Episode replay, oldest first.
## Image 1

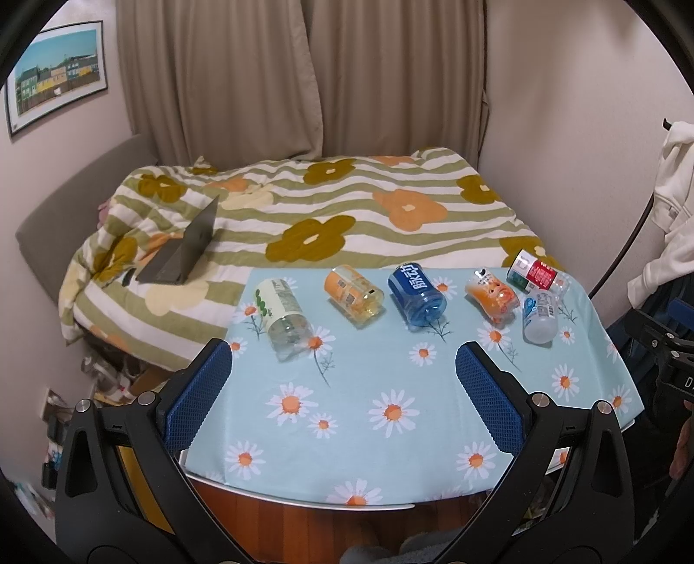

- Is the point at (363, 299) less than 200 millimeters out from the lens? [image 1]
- no
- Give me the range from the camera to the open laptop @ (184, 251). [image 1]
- 700 millimeters
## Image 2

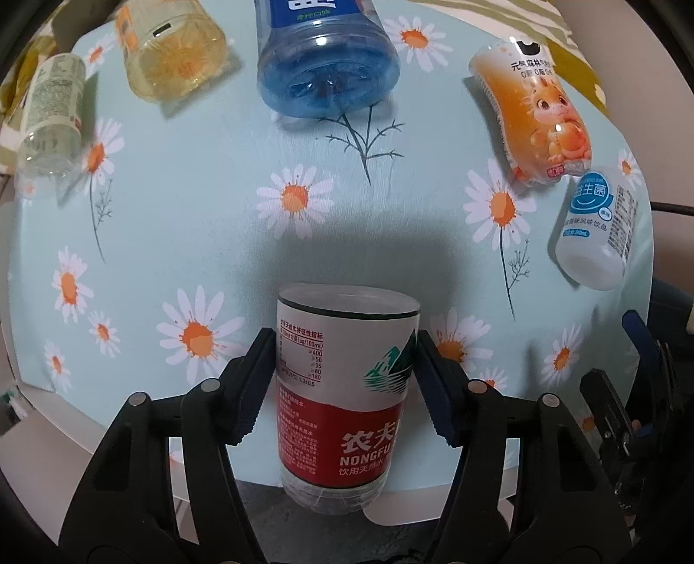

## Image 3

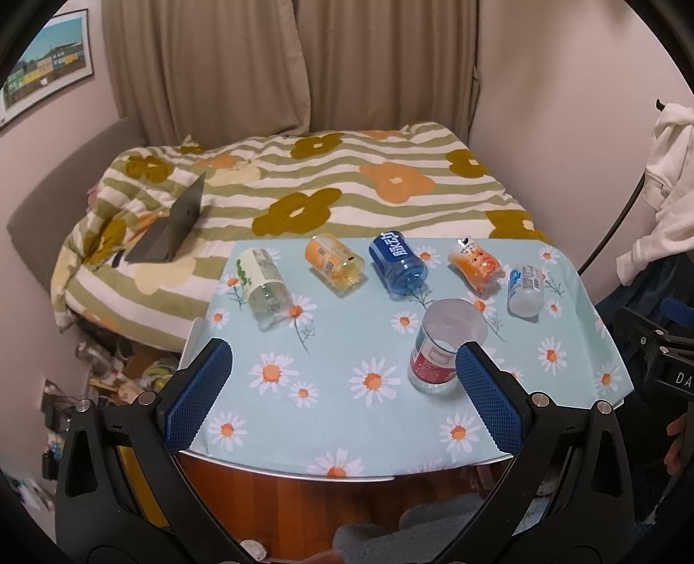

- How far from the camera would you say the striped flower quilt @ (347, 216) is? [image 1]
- 913 millimeters
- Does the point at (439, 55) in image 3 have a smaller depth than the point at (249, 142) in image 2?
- no
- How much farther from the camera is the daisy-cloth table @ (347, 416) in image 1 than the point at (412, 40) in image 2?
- 170 millimeters
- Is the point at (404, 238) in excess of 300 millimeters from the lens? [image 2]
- no
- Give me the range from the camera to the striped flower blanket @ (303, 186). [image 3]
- 968 millimeters
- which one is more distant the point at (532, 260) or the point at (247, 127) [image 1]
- the point at (247, 127)
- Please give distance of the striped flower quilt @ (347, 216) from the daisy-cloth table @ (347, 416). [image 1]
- 710 millimeters
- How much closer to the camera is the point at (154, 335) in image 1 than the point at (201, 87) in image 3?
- 475 millimeters
